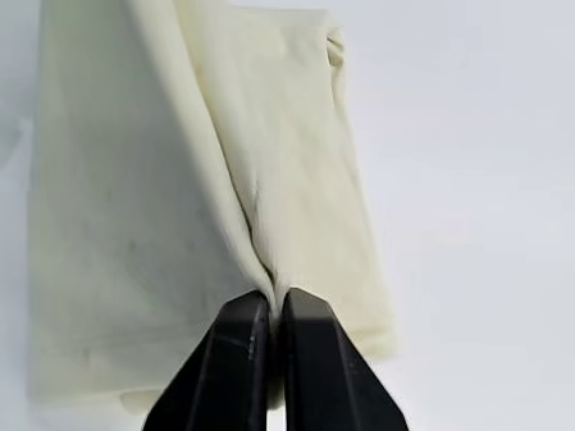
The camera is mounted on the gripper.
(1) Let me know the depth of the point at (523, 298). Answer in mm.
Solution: 252 millimetres
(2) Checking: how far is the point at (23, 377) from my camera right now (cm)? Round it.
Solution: 15 centimetres
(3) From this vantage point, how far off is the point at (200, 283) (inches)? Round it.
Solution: 4 inches
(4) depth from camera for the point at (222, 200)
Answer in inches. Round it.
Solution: 4 inches
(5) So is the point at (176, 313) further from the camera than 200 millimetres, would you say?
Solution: no
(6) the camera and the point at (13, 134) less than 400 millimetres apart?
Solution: yes
